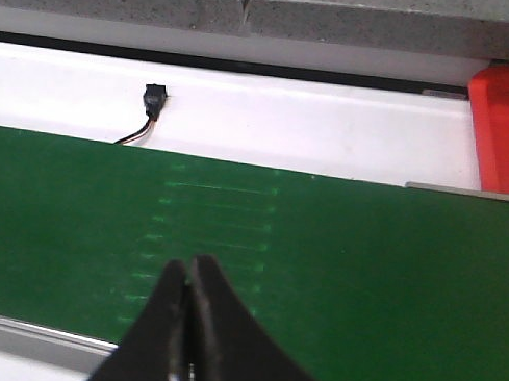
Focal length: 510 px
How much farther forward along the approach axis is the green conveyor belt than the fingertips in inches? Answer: 6 in
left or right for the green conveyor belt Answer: Right
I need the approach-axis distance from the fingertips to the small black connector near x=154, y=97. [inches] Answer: 15 in
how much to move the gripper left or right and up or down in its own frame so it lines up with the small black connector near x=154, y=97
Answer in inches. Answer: Left by 1 in, down by 2 in
